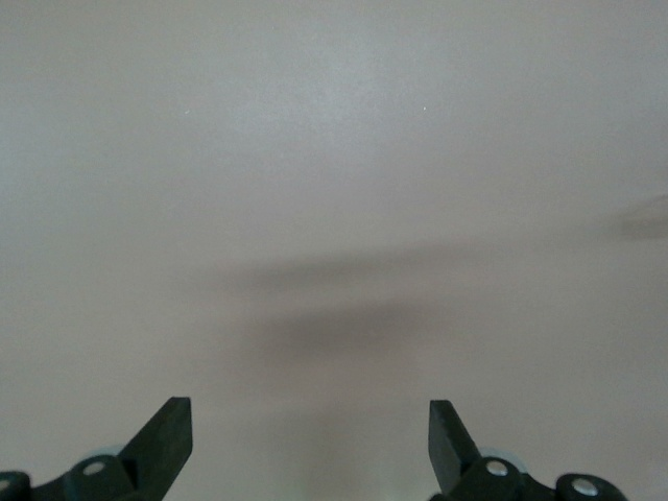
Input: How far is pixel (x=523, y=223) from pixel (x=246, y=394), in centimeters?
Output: 42.0
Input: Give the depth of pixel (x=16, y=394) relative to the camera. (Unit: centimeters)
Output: 54.5
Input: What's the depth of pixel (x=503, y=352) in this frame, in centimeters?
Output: 53.2
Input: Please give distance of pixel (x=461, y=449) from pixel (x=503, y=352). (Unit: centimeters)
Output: 46.2
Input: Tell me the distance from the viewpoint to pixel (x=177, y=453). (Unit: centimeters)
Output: 13.8
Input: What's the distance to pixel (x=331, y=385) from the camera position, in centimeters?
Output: 54.3
